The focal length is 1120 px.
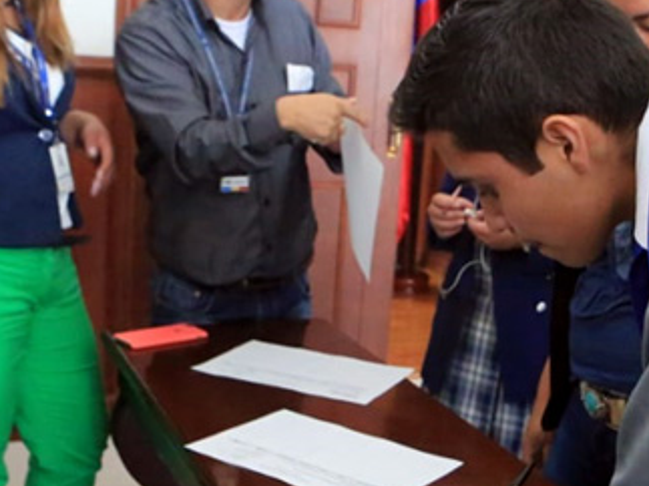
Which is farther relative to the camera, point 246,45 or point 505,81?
point 246,45

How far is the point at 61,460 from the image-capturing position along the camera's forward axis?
216cm

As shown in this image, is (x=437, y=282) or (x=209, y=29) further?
(x=437, y=282)

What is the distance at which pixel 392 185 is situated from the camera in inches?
155

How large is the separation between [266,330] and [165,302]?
36 centimetres

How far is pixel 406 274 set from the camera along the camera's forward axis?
5.79 m

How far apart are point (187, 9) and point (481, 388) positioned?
977 millimetres

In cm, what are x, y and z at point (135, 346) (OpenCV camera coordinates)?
(-31, 17, 194)

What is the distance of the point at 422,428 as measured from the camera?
1.59 m

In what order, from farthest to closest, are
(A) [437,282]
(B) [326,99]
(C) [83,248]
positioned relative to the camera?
(A) [437,282] → (C) [83,248] → (B) [326,99]

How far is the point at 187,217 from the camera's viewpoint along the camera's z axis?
2322mm

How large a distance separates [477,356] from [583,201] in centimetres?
104

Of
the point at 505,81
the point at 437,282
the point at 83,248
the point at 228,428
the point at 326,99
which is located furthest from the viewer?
the point at 437,282

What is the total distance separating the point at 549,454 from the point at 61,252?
101cm

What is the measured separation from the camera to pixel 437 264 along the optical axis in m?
6.01

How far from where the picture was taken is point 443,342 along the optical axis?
2078 mm

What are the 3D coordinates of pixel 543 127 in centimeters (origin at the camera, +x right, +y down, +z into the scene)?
(20, -10, 98)

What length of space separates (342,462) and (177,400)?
0.34 m

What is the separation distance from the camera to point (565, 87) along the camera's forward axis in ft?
3.21

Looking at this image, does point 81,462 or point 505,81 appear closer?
point 505,81

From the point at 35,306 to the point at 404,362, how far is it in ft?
8.34

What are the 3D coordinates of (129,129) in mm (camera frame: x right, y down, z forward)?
(-573, -339, 3448)

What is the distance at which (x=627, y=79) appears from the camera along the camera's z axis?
0.97 m
